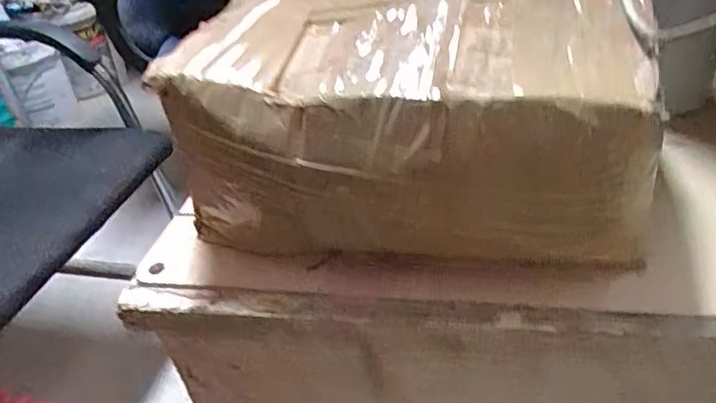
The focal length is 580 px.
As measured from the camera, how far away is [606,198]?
23.9 centimetres

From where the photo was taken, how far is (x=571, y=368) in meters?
0.27

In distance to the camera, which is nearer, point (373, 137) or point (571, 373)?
point (373, 137)

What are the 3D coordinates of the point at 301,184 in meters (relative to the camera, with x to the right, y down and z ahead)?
(-0.024, -0.008, 0.258)

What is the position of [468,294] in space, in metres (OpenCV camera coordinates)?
(0.053, 0.044, 0.270)

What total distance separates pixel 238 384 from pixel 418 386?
10.1cm

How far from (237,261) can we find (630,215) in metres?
0.21

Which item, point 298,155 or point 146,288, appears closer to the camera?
point 298,155

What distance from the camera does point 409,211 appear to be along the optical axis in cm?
25.4

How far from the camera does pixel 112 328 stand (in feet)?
4.67

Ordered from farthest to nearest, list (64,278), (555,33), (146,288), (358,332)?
(64,278) > (146,288) > (358,332) > (555,33)

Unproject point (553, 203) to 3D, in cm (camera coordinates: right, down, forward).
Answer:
(8.4, 0.1, 24.0)

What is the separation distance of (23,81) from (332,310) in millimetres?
2053

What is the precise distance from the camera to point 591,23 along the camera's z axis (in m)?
0.25

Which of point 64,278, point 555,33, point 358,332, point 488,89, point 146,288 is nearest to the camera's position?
point 488,89

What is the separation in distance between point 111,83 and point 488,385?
3.400ft

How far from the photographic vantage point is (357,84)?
24.7 centimetres

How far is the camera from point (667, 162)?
32.8cm

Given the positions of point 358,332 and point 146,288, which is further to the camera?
point 146,288

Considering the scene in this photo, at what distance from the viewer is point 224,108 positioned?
0.862 ft

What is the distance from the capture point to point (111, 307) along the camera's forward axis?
1.43m

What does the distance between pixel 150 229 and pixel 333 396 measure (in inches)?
54.33

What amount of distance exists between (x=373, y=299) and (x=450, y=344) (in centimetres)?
4.3
